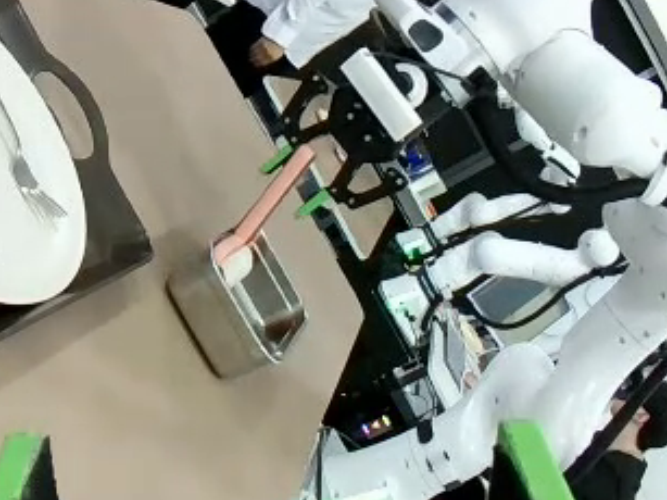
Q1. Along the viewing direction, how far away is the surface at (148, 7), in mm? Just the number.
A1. 1045

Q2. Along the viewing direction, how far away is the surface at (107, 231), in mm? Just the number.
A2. 614

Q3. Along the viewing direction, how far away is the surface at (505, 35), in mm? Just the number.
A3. 651

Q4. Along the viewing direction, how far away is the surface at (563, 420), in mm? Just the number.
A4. 996

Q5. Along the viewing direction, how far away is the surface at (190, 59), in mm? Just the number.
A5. 1107

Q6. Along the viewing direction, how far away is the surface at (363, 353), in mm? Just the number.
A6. 2237

